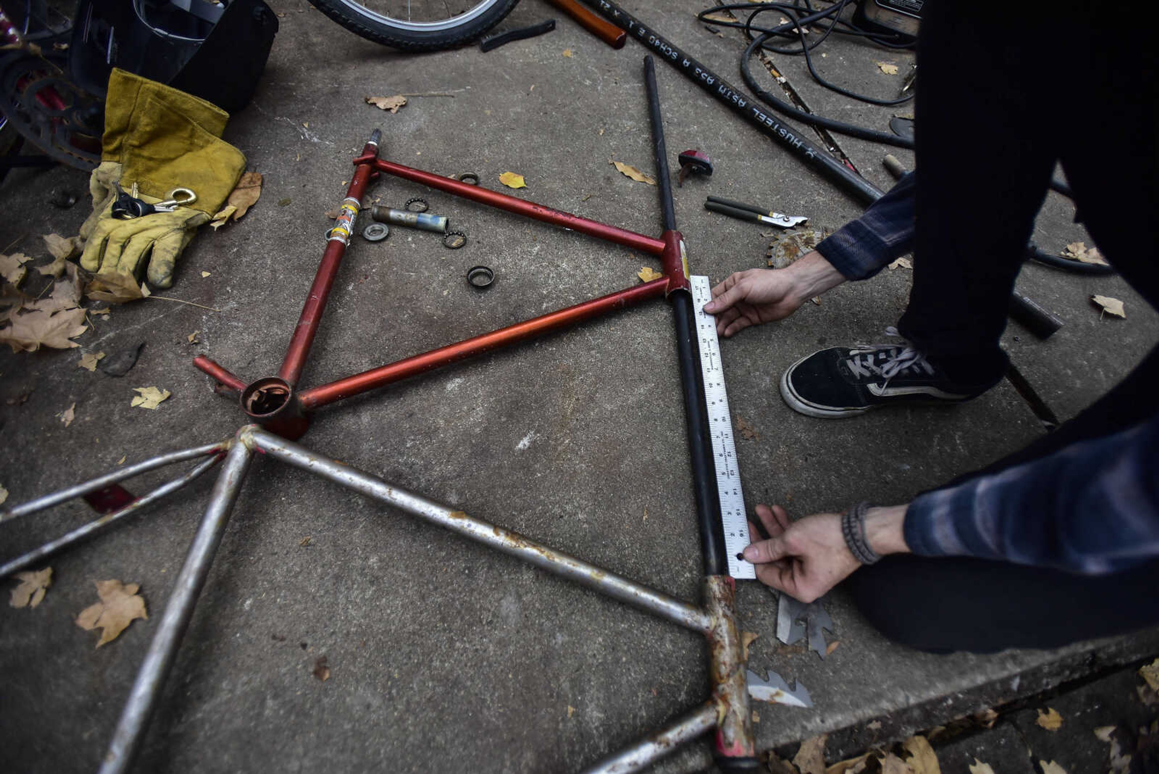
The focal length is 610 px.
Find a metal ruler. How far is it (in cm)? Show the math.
Pixel: (721, 434)
Edge pixels: (698, 276), (742, 576)
Size in pixels = √((742 - 698)² + (576 - 276)²) = 303 px
True size ≈ 41.2 cm
Distance = focal length · true size / size in pixels = 610 · 41.2 / 303 = 82.9 cm
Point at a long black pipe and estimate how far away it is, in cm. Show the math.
Pixel: (690, 366)
Edge pixels: (648, 56), (717, 574)
Size in pixels = √((717 - 648)² + (574 - 56)²) = 523 px
True size ≈ 68.2 cm
Distance = focal length · true size / size in pixels = 610 · 68.2 / 523 = 79.5 cm
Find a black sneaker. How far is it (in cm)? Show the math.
Pixel: (867, 381)
Edge pixels: (781, 383), (992, 383)
Size in pixels = 992 - 781 = 211 px
True size ≈ 29.1 cm
Distance = focal length · true size / size in pixels = 610 · 29.1 / 211 = 84.1 cm
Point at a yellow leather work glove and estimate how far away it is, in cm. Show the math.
Pixel: (157, 168)
Edge pixels: (133, 280), (177, 92)
Size in pixels = √((177 - 133)² + (280 - 92)²) = 193 px
True size ≈ 29.8 cm
Distance = focal length · true size / size in pixels = 610 · 29.8 / 193 = 94.2 cm
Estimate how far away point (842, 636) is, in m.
0.702
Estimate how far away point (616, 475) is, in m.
0.804
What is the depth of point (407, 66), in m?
1.287
